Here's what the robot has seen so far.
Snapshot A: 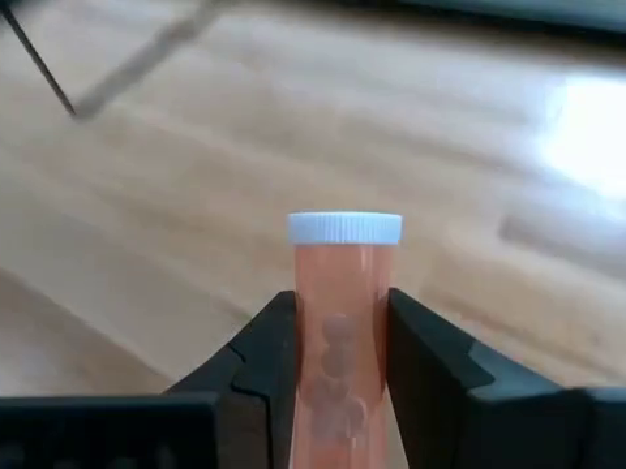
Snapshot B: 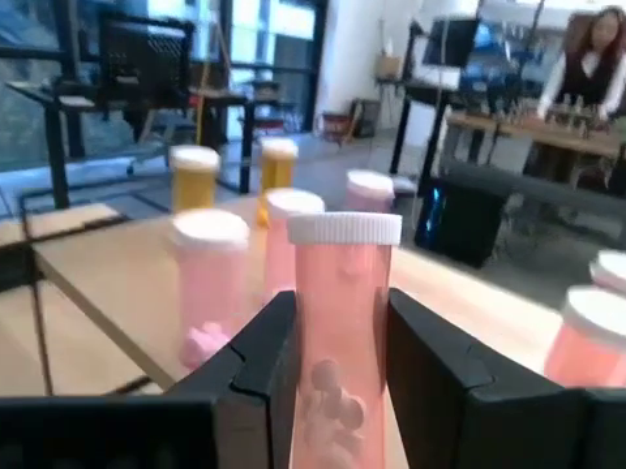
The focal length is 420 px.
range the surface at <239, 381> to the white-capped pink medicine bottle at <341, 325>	1.3 in
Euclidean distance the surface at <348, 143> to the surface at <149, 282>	203.8 in
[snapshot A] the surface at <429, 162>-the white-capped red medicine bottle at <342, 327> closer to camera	the white-capped red medicine bottle at <342, 327>
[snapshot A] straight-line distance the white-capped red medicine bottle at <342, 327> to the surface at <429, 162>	7.2 in
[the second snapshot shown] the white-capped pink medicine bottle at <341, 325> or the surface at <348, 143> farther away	the surface at <348, 143>
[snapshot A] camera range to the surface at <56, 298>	8.6 in
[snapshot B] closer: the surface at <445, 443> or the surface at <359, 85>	the surface at <445, 443>
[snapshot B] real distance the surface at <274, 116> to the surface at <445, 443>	178.2 in
